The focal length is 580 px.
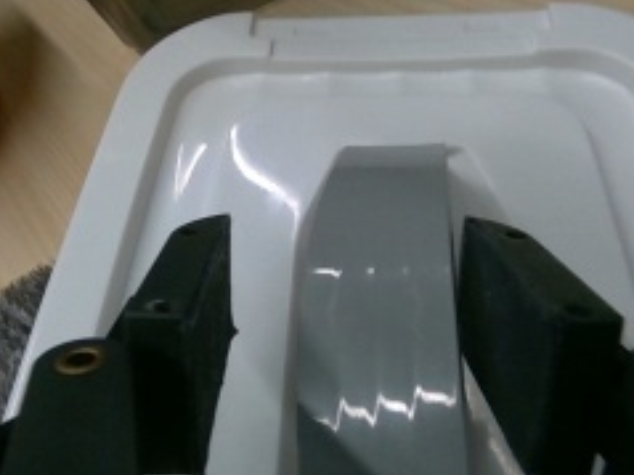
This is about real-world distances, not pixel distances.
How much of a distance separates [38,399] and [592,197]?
15.2cm

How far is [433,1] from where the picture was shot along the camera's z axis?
0.222m

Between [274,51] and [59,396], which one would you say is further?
[274,51]

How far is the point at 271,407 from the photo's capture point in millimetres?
138

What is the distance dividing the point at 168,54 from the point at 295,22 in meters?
0.042

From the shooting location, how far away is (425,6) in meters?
0.221

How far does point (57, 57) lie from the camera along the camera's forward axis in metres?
0.274

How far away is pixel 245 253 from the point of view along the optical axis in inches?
6.20

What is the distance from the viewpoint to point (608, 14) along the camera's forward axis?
0.185 meters

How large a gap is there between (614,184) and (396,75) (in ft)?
0.230

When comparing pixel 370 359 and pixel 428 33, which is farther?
pixel 428 33

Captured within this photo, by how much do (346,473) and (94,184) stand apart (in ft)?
0.350

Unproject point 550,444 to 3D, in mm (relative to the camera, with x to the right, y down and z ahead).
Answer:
(29, 26, 75)

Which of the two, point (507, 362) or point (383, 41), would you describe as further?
point (383, 41)

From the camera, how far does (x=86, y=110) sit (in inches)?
9.72

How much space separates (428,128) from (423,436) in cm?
11.6

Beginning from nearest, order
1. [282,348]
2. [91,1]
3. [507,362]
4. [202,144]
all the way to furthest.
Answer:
[507,362], [282,348], [202,144], [91,1]

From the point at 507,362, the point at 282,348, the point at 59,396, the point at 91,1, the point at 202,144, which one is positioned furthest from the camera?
the point at 91,1

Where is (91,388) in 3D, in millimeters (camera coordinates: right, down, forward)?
(-25, 16, 62)

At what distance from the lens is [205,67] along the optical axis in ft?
0.566

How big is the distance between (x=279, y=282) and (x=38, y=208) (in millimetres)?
127

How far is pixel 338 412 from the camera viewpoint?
0.271ft

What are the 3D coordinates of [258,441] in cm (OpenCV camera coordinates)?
(-1.4, 4.8, 13.7)
